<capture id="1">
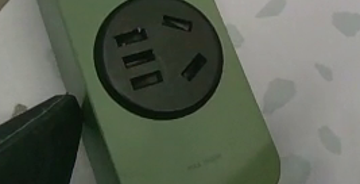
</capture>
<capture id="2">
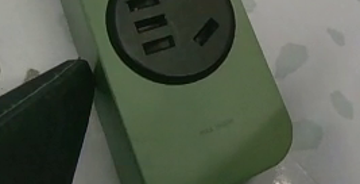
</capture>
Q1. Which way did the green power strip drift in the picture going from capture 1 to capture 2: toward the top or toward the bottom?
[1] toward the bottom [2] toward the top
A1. [2]

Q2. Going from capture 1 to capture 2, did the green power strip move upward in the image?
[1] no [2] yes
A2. [2]

